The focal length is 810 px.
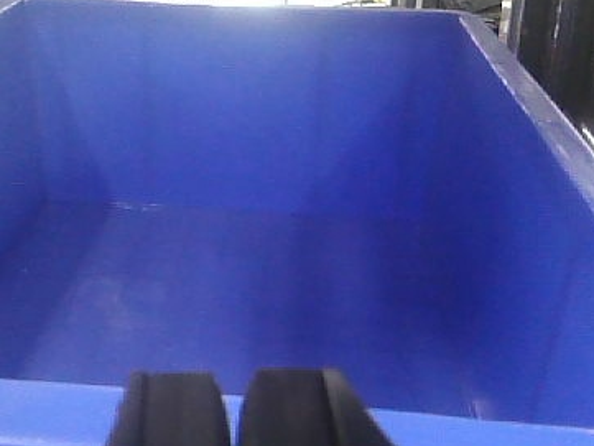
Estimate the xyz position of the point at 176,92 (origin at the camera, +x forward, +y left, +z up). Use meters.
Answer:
(0.623, 0.093, 0.101)

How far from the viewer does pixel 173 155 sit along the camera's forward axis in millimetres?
641

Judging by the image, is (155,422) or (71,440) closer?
(155,422)

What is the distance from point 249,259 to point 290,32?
0.564ft

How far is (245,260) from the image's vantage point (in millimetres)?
584

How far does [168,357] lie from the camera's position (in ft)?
1.559

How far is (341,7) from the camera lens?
0.618 m

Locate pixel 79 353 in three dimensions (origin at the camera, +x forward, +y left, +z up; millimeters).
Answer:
(474, 128, -77)

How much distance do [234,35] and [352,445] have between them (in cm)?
54.2

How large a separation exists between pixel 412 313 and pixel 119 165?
0.867ft

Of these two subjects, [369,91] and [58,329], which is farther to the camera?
[369,91]

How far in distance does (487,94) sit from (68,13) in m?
0.314

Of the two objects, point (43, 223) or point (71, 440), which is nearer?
point (71, 440)

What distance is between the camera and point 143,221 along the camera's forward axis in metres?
0.629

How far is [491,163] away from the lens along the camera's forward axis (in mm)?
462

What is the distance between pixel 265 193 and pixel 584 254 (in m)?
0.365

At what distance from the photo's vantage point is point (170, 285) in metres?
0.549

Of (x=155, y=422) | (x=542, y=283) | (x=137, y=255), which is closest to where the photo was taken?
(x=155, y=422)

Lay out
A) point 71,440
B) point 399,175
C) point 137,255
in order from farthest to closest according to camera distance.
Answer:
point 399,175 → point 137,255 → point 71,440

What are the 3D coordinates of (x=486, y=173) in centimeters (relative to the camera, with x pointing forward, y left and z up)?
(47.4, -10.7, 2.8)

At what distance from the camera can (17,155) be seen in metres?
0.584

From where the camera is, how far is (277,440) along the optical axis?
0.093m

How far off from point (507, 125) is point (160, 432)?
0.369 m
